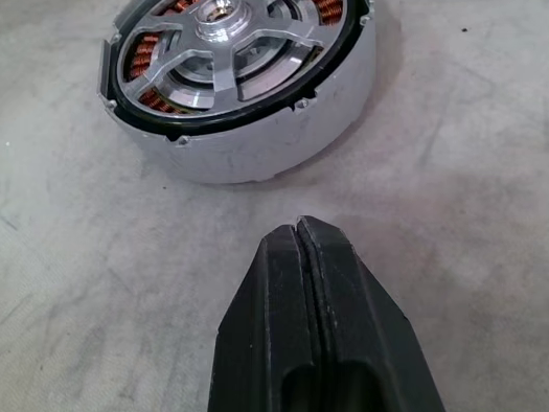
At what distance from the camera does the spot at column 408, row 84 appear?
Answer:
around 5 inches
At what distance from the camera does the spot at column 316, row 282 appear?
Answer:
around 3 inches
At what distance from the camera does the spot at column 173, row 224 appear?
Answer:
around 5 inches
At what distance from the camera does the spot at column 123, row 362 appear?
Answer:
around 4 inches
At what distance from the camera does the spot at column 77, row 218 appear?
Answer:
around 5 inches
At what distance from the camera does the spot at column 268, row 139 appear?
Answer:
around 4 inches
